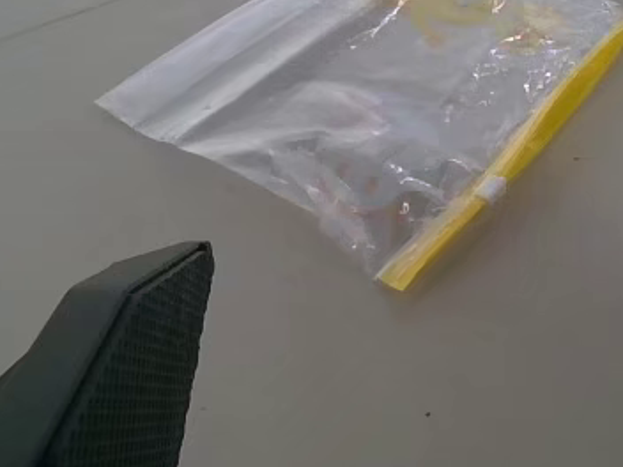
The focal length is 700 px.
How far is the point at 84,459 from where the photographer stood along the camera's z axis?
6.4 centimetres

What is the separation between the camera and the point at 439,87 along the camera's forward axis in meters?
0.288

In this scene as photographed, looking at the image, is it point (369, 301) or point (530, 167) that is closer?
point (369, 301)

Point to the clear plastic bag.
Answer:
(383,110)

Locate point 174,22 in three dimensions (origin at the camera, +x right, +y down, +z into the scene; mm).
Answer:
(-61, -94, 317)

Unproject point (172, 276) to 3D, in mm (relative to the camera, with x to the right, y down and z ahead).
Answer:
(-17, 5, 88)

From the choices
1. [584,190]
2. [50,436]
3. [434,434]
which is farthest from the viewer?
[584,190]

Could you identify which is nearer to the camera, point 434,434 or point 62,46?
point 434,434

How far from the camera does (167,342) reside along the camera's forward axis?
0.085 metres

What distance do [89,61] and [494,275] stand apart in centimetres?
18.8

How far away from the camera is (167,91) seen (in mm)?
284

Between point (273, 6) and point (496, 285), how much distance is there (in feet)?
0.585

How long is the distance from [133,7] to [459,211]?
0.599 feet

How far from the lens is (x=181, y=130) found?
26.8 cm

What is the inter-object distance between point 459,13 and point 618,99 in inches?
3.41

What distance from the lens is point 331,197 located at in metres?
0.246

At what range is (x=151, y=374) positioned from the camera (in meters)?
0.079

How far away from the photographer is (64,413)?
0.207 feet
